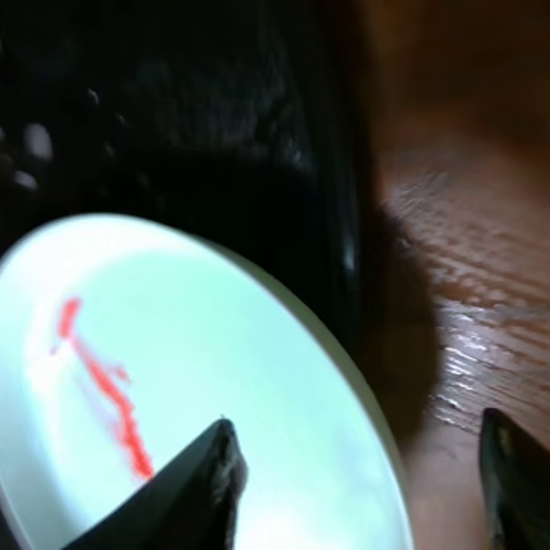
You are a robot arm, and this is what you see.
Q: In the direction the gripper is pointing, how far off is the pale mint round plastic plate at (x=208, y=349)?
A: Estimated 2.5 in.
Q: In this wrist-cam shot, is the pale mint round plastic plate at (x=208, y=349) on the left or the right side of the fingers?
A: It's left for the pale mint round plastic plate at (x=208, y=349).
